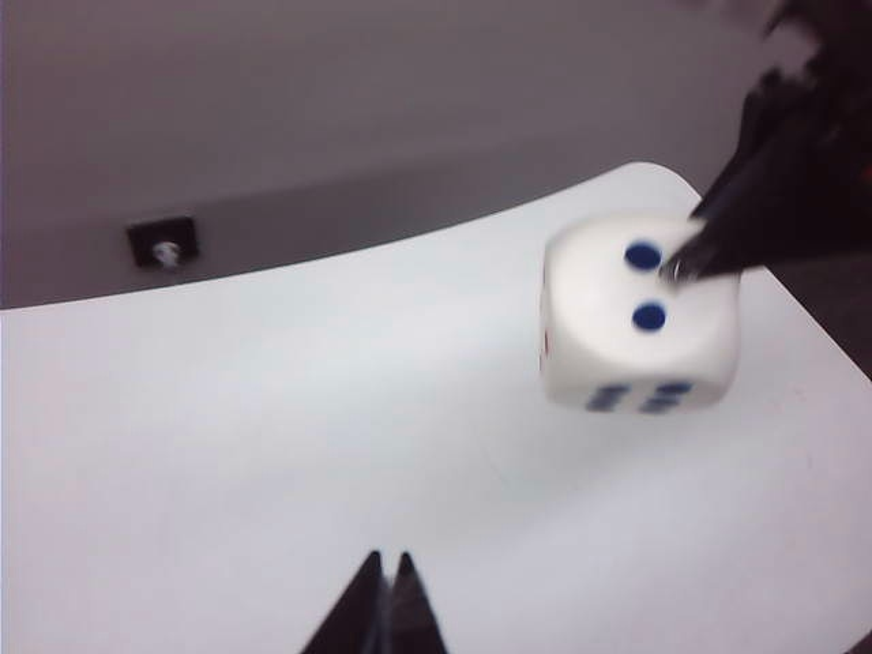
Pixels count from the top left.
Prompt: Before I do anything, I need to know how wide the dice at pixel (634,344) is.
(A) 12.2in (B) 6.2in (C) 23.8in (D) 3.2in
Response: (D) 3.2in

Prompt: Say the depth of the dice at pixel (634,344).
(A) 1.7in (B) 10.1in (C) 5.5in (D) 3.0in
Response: (B) 10.1in

